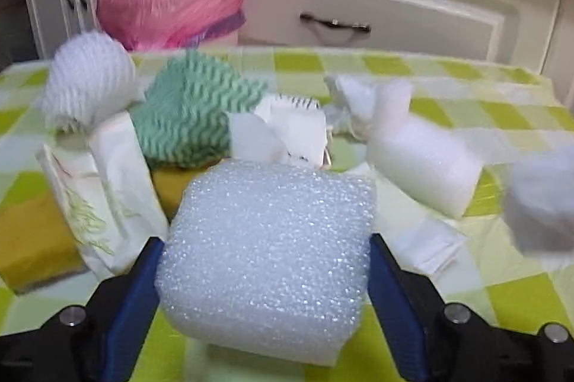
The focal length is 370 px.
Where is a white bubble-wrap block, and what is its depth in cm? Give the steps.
Position in the image: (267, 254)
Edges: (173, 218), (368, 276)
Size in pixels = sqrt((368 - 173)**2 + (276 - 218)**2) = 203 px
Real size ~ 6.6 cm
Depth = focal length * real size / size in pixels = 370 * 6.6 / 203 = 12.0 cm
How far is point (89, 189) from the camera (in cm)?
17.9
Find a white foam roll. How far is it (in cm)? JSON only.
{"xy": [420, 153], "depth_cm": 23.3}
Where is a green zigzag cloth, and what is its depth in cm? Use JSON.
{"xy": [195, 111], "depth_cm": 20.2}
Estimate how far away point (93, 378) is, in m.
0.058
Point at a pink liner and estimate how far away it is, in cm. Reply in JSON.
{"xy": [171, 10], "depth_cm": 46.4}
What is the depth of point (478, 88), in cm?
39.4
